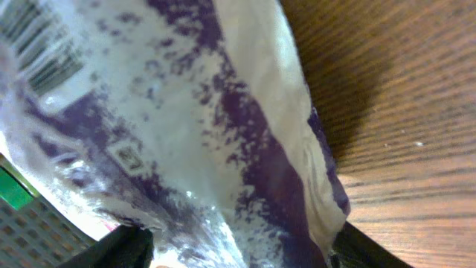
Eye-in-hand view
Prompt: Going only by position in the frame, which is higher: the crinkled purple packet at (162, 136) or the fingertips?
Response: the crinkled purple packet at (162, 136)

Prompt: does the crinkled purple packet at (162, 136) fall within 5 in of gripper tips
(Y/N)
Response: Y

